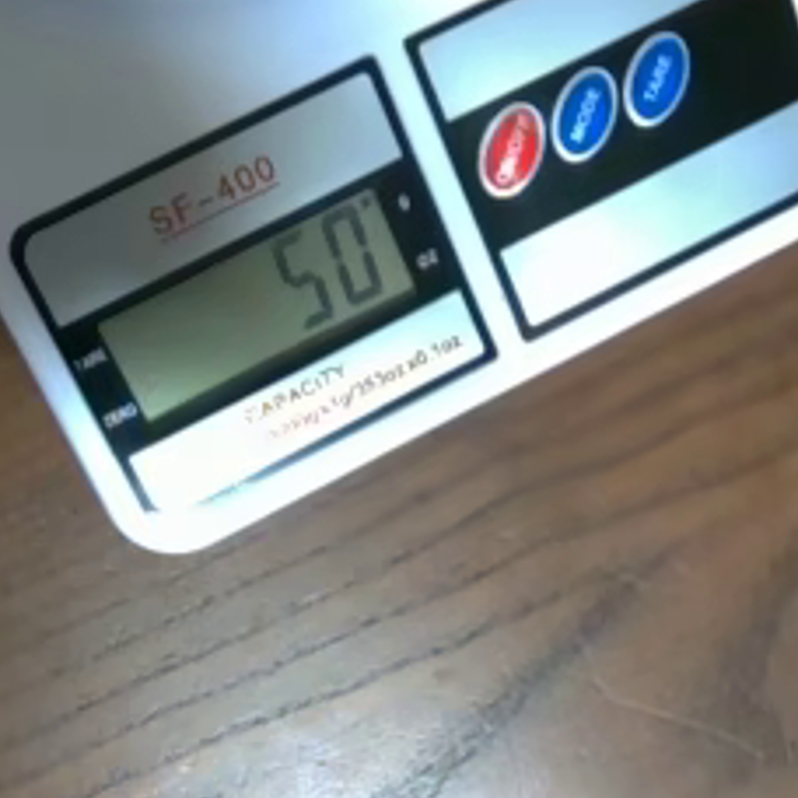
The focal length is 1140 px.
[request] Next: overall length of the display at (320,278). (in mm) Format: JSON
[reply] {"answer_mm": 51}
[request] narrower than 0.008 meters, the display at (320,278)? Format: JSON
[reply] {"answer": false}
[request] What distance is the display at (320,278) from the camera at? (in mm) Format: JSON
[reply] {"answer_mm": 191}
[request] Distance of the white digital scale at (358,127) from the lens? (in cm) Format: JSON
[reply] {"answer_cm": 18.7}
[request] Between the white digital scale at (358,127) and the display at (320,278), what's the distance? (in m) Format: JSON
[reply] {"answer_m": 0.025}
